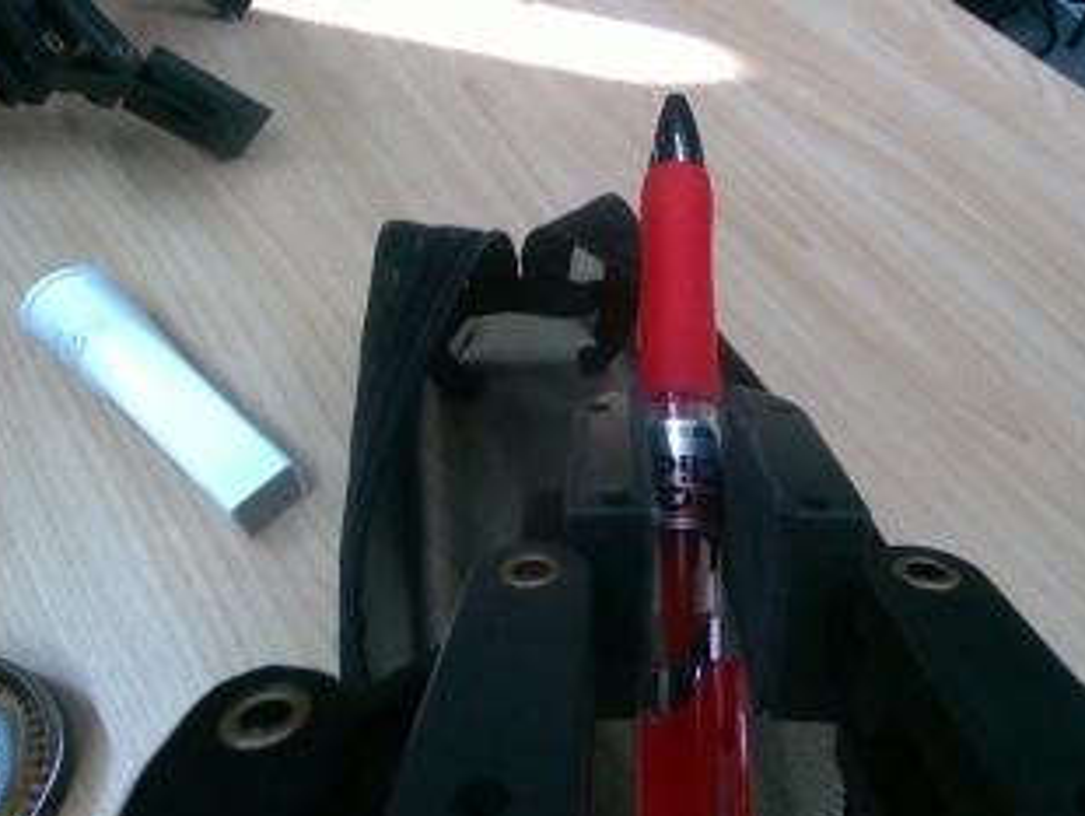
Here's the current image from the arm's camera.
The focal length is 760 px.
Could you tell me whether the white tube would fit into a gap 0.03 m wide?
Yep
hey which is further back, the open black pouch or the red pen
The open black pouch is the farther one.
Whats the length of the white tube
It's about 0.092 m long.
